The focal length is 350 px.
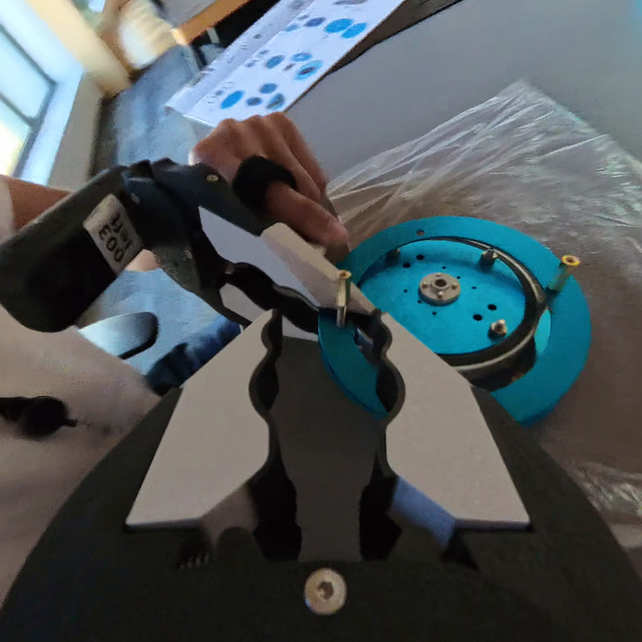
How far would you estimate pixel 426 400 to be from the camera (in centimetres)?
8.7

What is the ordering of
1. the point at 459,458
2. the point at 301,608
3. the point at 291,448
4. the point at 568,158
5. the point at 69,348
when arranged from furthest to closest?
the point at 69,348 → the point at 568,158 → the point at 291,448 → the point at 459,458 → the point at 301,608

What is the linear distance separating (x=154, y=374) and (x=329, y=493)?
1.428 ft

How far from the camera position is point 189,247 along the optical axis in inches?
8.06

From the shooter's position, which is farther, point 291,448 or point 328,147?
point 328,147

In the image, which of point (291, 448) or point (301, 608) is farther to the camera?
point (291, 448)

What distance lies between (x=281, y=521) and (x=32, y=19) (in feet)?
16.691

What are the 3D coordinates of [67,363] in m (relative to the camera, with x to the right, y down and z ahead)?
(-0.227, 0.040, 0.317)

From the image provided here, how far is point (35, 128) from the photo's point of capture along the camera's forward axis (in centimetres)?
307.1

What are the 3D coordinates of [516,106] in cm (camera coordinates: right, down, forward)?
(15.1, -16.3, 27.9)

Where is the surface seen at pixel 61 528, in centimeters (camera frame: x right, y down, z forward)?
(-4.6, 3.7, 6.0)

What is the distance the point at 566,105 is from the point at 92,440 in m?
0.453

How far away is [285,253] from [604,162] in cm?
20.8

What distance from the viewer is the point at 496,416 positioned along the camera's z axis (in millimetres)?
81

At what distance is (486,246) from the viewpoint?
183mm

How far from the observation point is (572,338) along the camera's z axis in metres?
0.146

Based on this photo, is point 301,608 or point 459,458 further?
point 459,458

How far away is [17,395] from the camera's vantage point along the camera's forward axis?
0.266m

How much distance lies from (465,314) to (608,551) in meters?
0.122

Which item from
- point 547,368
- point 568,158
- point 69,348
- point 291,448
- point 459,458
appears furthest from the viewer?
point 69,348

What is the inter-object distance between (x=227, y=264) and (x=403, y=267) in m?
0.109

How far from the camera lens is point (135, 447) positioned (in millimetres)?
76

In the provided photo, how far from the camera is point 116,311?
181.2 cm
